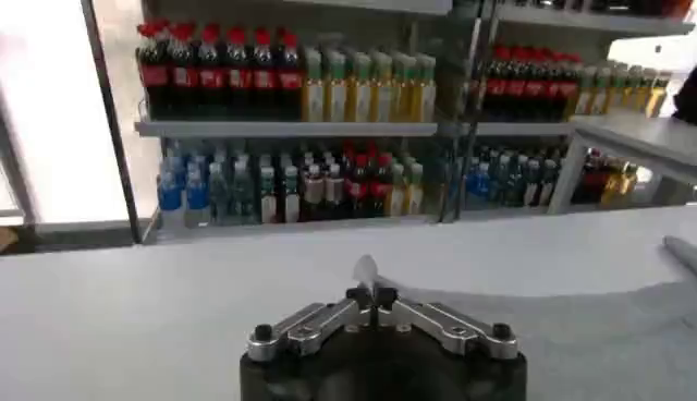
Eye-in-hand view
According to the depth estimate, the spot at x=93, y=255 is 0.3 metres from the camera.
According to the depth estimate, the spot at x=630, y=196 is 1.5 metres from the camera.
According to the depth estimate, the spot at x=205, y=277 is 0.3 metres from the camera.
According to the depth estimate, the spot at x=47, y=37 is 1.3 metres from the camera.
